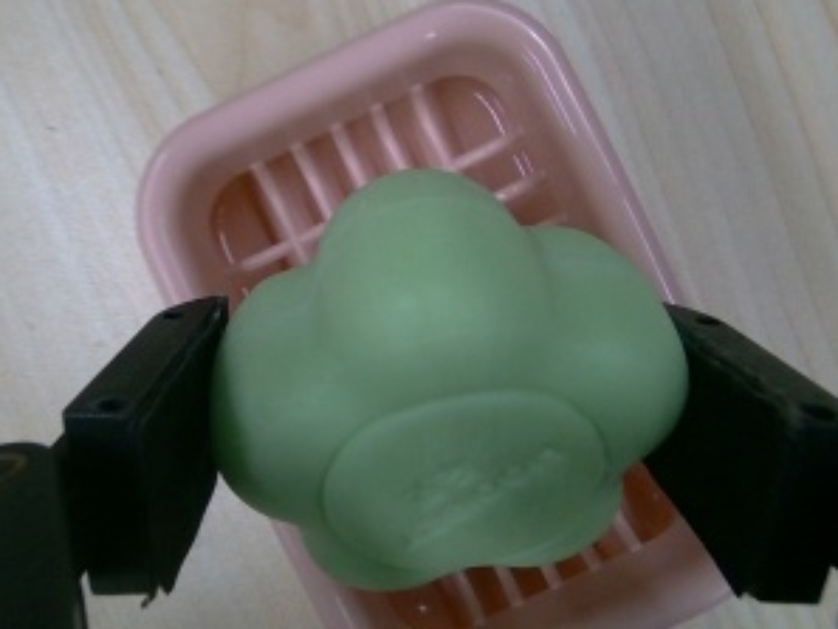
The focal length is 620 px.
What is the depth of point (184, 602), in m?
0.15
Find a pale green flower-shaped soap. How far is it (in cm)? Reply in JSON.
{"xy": [450, 368], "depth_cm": 6.2}
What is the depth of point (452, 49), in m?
0.11
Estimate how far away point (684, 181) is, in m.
0.14
